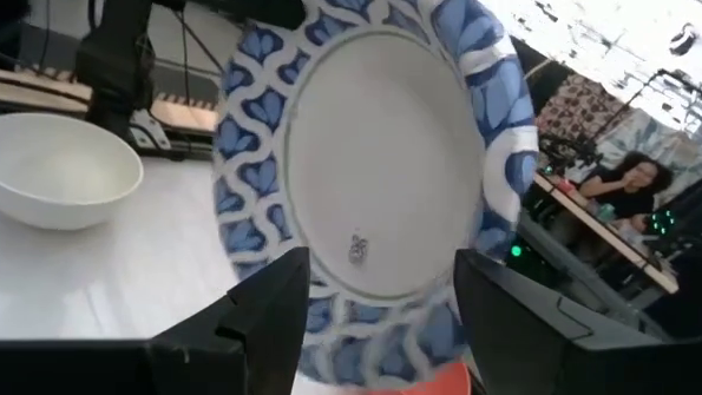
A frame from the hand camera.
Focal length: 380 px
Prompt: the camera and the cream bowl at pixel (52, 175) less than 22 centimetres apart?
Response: no

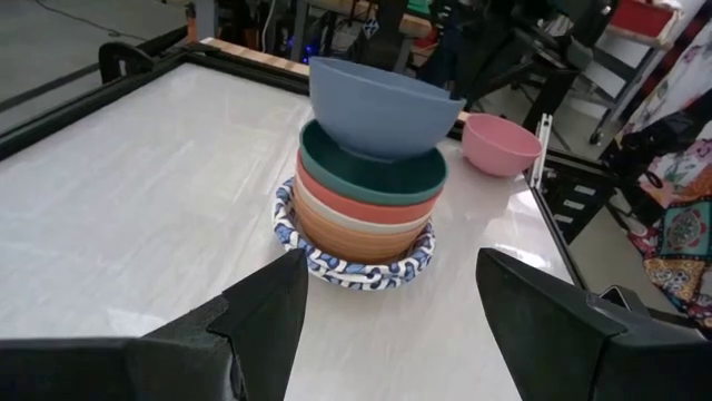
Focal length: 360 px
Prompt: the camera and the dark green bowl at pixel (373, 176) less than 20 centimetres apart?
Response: no

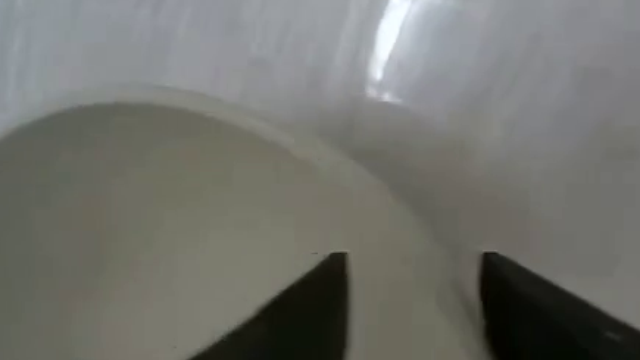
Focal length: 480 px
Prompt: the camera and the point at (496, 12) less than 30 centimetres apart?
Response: yes

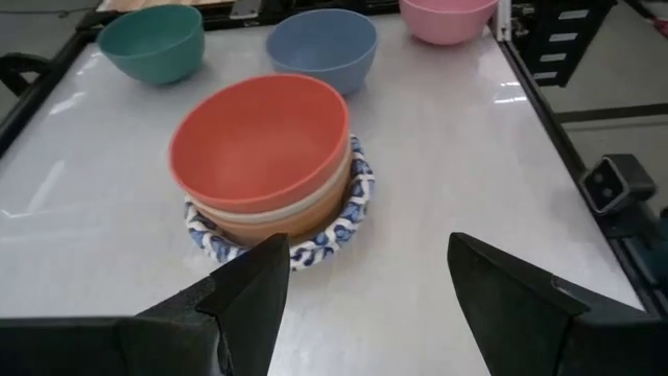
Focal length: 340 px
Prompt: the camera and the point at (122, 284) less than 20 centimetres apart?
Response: no

